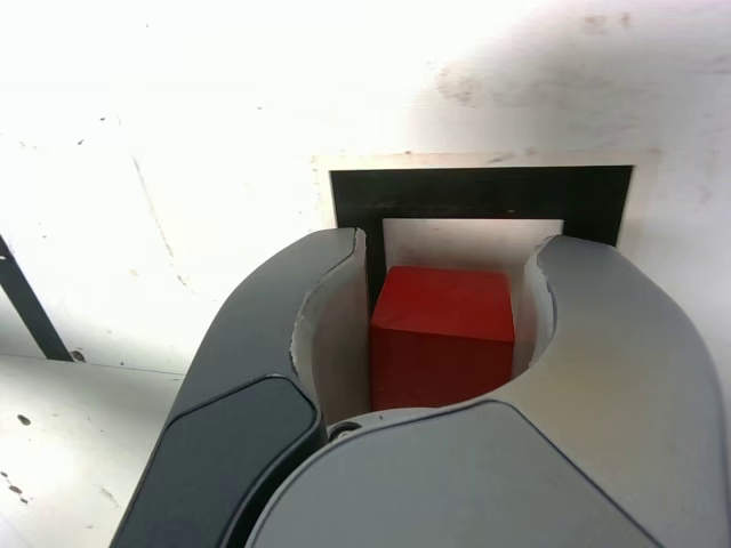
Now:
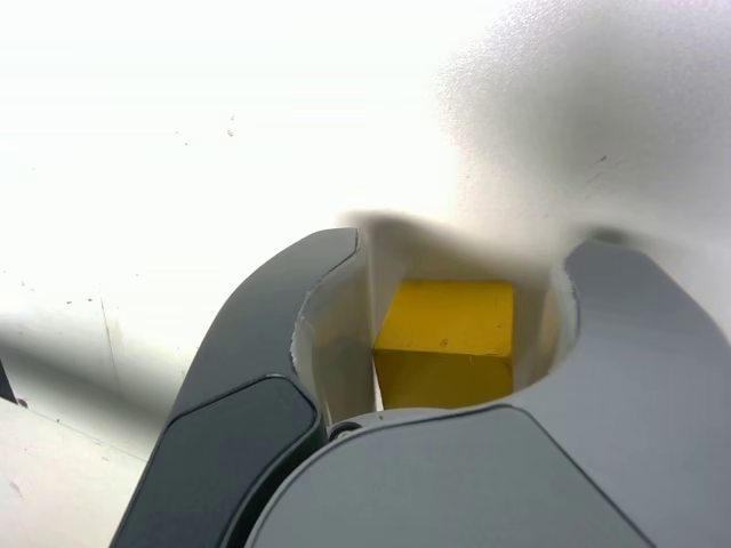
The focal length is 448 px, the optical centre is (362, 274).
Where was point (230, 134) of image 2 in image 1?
out of view
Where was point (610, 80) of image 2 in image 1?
out of view
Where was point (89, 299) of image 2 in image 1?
[101, 119]
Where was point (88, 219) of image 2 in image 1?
out of view
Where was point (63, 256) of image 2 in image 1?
[50, 56]
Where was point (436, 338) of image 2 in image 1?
moved
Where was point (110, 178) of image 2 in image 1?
out of view
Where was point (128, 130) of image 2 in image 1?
out of view
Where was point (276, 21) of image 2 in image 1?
out of view
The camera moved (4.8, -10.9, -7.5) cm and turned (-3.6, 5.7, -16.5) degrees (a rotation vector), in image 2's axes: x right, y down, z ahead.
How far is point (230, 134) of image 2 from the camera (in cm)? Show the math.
In image 1: out of view, so can't triangulate
Estimated depth ≈ 15.7 cm
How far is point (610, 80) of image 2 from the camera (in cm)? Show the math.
In image 1: out of view, so can't triangulate
Estimated depth ≈ 11.6 cm
